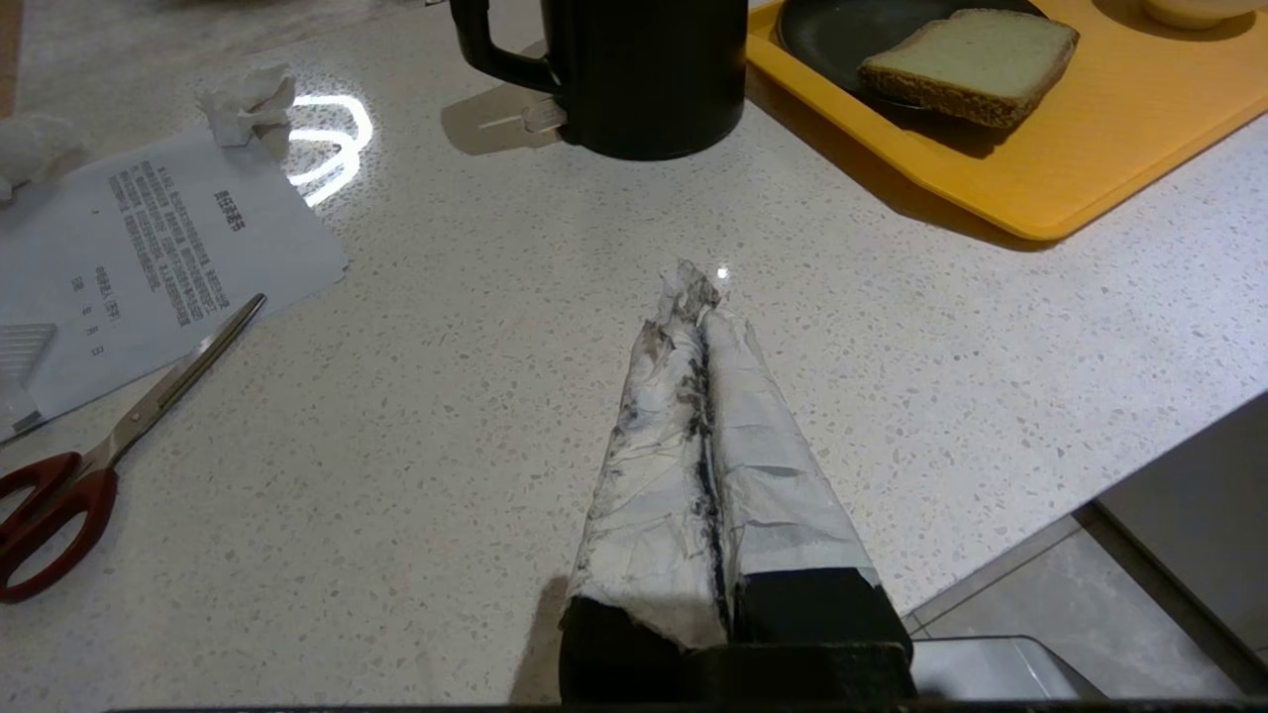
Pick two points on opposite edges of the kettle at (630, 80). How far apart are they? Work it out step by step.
True span ≈ 16.3 cm
Edge pixels: (501, 80), (744, 80)
Span in the image = 744 − 501 = 243 px
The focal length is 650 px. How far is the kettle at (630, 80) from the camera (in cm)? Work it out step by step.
Depth = focal length × true span / span in the image = 650 × 16.3 / 243 = 43.6 cm
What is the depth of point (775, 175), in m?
0.43
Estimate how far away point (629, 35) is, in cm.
38.4
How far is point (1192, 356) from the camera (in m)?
0.33
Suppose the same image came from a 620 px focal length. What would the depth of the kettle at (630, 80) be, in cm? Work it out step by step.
Depth = focal length × true span / span in the image = 620 × 16.3 / 243 = 41.6 cm
